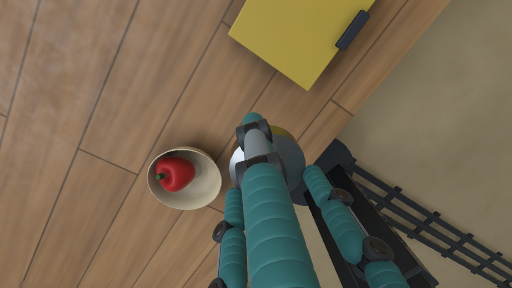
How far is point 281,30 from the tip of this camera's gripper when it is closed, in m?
0.269

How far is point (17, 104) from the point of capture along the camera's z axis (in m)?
0.446

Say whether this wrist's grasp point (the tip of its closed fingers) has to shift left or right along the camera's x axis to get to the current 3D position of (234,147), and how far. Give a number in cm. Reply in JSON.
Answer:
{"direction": "left", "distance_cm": 2.6}

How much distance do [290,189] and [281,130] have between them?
4.9 centimetres

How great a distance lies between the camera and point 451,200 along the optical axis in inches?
69.64

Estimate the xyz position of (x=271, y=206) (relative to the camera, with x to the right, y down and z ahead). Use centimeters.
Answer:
(0.4, 1.7, 6.6)

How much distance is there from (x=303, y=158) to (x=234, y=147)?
0.176 feet

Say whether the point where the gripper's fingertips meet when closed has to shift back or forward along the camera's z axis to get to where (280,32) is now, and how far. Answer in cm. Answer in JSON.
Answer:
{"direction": "forward", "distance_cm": 18.4}

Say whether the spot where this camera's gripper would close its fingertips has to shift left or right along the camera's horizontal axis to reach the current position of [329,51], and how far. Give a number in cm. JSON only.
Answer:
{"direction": "right", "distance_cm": 10.8}

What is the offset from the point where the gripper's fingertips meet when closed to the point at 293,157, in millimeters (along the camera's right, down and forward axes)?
(19, -12, 1)

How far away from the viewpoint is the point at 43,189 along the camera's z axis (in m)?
0.527

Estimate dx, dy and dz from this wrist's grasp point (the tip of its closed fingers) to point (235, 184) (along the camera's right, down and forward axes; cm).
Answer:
(-2.6, 1.0, 1.1)

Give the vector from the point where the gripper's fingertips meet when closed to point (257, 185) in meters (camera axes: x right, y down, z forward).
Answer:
(-0.009, -0.009, -0.100)

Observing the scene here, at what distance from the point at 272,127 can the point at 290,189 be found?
53 mm

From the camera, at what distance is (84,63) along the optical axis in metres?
0.425

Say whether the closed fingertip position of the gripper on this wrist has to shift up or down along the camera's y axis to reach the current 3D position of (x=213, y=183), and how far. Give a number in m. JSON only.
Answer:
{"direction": "down", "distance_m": 0.067}

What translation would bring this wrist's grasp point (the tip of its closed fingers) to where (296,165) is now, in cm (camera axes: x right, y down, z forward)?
(2.1, -0.5, 0.4)

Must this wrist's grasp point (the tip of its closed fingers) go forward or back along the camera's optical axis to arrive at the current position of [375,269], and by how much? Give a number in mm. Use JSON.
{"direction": "back", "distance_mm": 65}

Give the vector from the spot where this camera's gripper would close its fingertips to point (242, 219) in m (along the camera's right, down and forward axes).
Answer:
(-0.019, 0.030, -0.012)

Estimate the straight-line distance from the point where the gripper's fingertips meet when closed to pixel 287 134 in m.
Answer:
0.033
